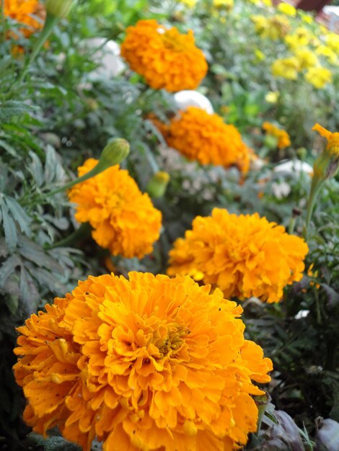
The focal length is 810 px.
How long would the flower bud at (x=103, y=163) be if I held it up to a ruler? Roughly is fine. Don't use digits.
Four centimetres.
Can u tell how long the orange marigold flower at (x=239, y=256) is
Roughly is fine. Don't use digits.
Six centimetres.
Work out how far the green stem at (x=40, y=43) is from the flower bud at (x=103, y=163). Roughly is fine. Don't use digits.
Seven centimetres.
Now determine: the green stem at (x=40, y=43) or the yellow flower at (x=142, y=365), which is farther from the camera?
The green stem.
